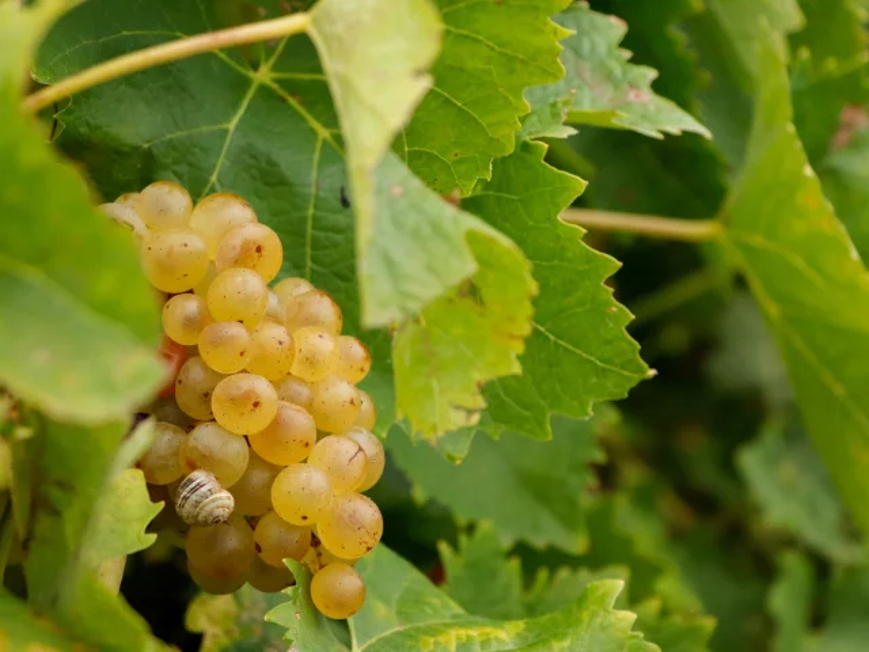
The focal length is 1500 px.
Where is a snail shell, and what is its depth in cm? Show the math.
Pixel: (202, 500)
Endpoints: (178, 485), (230, 514)
Apparent size = √((230 - 178)² + (514 - 485)²) = 60 px
Physical size ≈ 1.2 cm
Distance = focal length × physical size / apparent size = 1500 × 1.2 / 60 = 30.0 cm
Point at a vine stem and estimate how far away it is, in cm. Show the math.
Pixel: (166, 57)
Endpoints: (25, 98), (310, 16)
Apparent size = √((310 - 25)² + (98 - 16)²) = 297 px
Physical size ≈ 6.2 cm
Distance = focal length × physical size / apparent size = 1500 × 6.2 / 297 = 31.3 cm
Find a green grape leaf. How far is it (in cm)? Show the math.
Pixel: (561, 306)
Endpoints: (528, 143), (575, 417)
Apparent size = √((575 - 528)² + (417 - 143)²) = 278 px
Physical size ≈ 7.3 cm
Distance = focal length × physical size / apparent size = 1500 × 7.3 / 278 = 39.4 cm
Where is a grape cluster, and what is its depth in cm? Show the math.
Pixel: (255, 406)
Endpoints: (178, 186), (325, 614)
Apparent size = √((325 - 178)² + (614 - 186)²) = 453 px
Physical size ≈ 9.9 cm
Distance = focal length × physical size / apparent size = 1500 × 9.9 / 453 = 32.8 cm
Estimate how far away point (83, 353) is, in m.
0.252
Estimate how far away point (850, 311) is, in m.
0.466
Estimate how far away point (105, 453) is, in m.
0.284
